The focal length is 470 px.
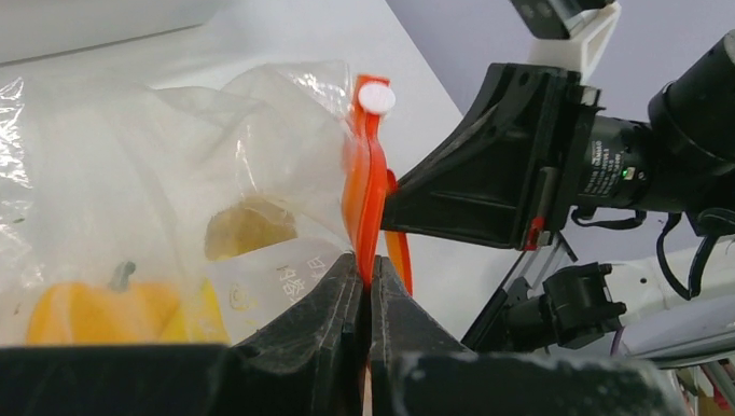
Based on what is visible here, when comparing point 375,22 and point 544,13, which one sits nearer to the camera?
point 544,13

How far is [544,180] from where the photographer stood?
24.6cm

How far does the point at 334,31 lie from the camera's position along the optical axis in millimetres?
667

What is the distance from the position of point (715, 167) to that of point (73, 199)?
1.355 ft

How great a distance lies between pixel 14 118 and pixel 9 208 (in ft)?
0.238

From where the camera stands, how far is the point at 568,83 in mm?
236

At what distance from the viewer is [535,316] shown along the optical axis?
570 millimetres

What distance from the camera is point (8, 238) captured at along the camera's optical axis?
30.7cm

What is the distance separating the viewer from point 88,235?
33.7cm

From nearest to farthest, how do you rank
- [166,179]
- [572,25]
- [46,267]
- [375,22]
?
[572,25] < [46,267] < [166,179] < [375,22]

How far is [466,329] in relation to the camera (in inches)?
22.14

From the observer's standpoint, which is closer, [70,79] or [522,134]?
[522,134]

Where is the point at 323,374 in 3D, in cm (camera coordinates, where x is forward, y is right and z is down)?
(6.5, -0.6, 2.3)

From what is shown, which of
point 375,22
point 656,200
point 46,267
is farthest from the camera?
point 375,22

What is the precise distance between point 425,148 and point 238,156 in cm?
34.7

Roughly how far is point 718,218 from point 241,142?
0.358 meters

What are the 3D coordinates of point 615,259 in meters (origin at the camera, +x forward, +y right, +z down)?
(0.802, 0.437, 0.090)

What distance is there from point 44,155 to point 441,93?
23.77 inches

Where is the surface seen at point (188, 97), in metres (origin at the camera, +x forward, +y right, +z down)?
(0.432, -0.164, -0.101)

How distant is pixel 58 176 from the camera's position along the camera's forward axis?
13.53 inches

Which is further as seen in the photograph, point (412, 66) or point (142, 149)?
point (412, 66)

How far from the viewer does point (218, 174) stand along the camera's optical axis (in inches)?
15.49

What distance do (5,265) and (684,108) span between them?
1.344 feet
